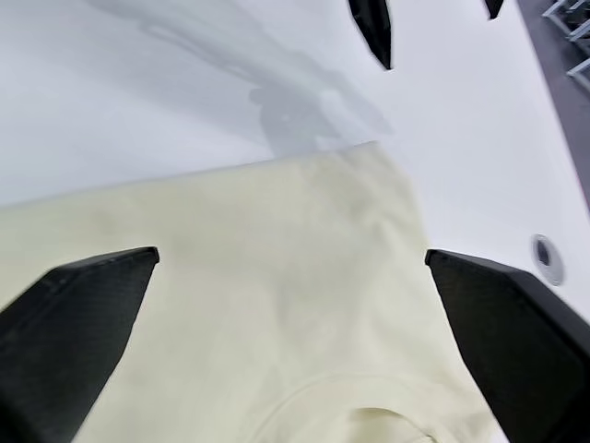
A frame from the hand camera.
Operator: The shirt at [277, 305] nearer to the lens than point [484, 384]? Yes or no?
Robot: no
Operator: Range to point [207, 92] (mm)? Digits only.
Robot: 207
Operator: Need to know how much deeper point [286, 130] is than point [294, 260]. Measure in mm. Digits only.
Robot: 33
